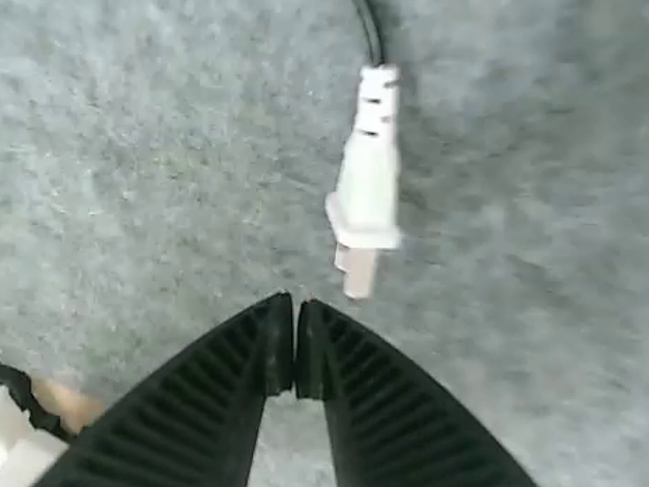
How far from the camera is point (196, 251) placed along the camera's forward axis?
0.183 metres

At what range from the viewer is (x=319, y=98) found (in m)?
0.147

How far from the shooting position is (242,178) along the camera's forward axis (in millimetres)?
164

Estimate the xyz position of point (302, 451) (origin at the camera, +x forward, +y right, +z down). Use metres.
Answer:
(0.230, -0.008, 0.074)

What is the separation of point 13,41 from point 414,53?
97 millimetres

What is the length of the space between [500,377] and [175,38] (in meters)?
0.131

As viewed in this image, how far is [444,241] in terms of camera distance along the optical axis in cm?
16.4

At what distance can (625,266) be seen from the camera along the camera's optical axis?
158 mm

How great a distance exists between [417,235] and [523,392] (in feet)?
0.212

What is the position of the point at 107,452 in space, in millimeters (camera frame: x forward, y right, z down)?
(89, -30, 28)

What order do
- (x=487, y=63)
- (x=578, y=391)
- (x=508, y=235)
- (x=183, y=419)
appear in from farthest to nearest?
(x=578, y=391)
(x=508, y=235)
(x=487, y=63)
(x=183, y=419)

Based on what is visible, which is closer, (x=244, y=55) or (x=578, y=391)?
(x=244, y=55)

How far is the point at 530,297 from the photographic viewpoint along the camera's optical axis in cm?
16.9

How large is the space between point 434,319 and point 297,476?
0.320 feet

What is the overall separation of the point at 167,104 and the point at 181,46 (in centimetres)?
1.6

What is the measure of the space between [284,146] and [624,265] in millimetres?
91

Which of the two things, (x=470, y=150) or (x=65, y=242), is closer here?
(x=470, y=150)

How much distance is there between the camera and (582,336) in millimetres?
174

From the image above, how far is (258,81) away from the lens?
148mm

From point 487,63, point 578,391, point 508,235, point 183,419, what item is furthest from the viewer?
point 578,391

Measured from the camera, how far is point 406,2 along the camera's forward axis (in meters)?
0.131

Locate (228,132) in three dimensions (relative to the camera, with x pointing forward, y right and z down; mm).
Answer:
(157, -24, -28)
